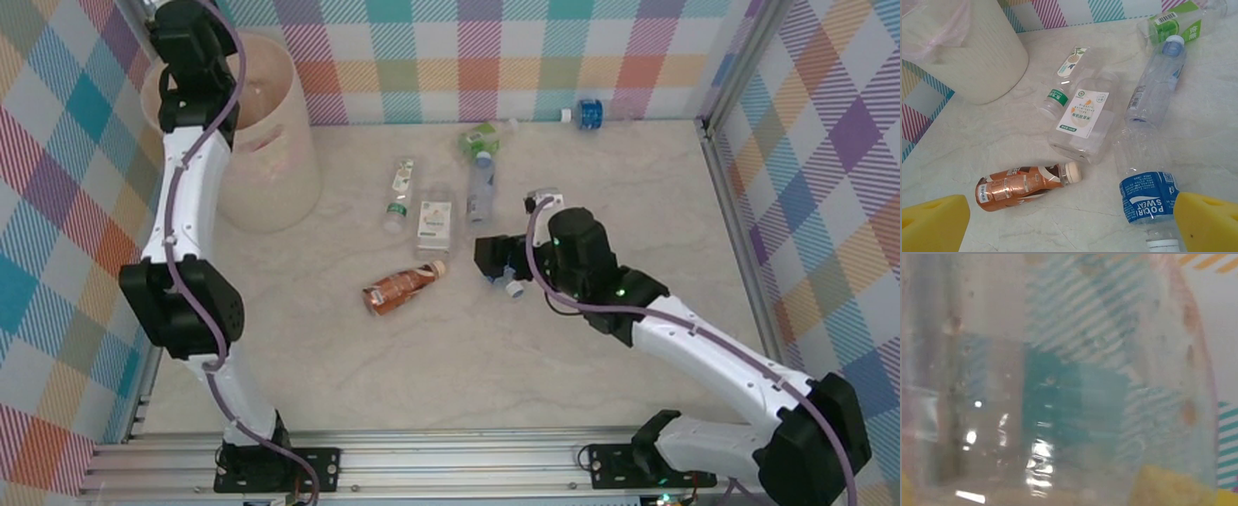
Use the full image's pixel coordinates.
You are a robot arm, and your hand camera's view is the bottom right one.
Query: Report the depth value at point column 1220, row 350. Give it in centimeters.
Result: 28.3
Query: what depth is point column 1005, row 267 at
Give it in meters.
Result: 0.081
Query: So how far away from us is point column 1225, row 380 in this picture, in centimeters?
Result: 29.2
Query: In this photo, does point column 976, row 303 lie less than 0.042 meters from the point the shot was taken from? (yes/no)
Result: No.
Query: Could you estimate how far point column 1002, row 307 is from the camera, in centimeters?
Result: 7.8
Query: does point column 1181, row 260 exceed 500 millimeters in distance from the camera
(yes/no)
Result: No.
